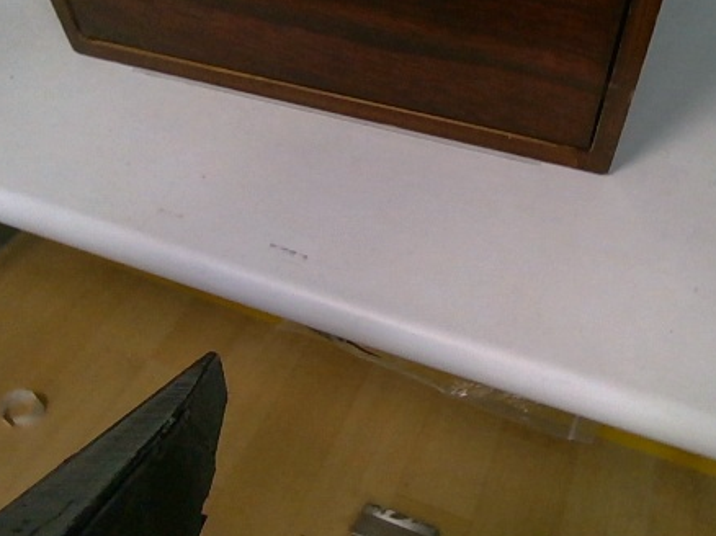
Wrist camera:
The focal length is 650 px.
For alignment with the drawer at pixel column 487, row 36, the direction of travel is right.
The drawer at pixel column 487, row 36 sits 31 cm from the camera.
